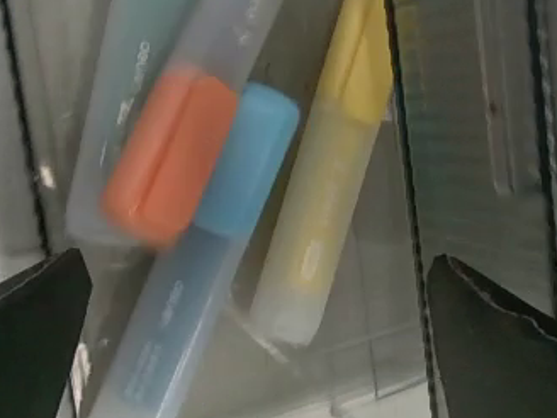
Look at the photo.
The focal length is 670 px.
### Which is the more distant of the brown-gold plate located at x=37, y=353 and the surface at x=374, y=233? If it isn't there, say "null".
null

